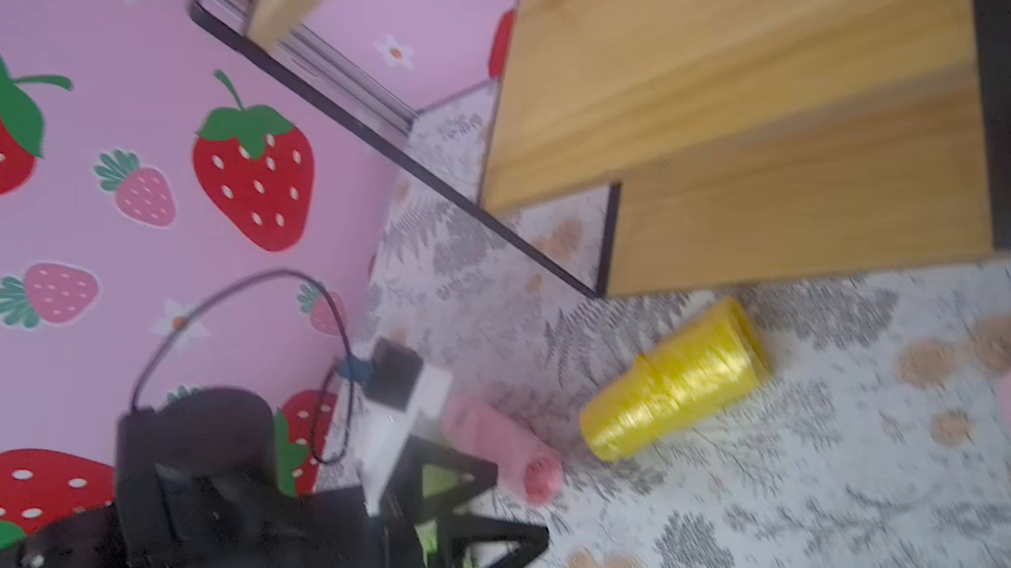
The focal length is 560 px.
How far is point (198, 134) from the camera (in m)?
0.726
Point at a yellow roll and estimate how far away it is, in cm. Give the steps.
Pixel: (704, 367)
Edge pixels: (590, 445), (754, 333)
Size in pixels = √((754 - 590)² + (445 - 333)²) = 199 px
Actual size ≈ 14.5 cm
Distance from the camera = focal length · actual size / size in pixels = 560 · 14.5 / 199 = 40.8 cm
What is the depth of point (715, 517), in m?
0.405
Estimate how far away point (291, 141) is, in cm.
81.8
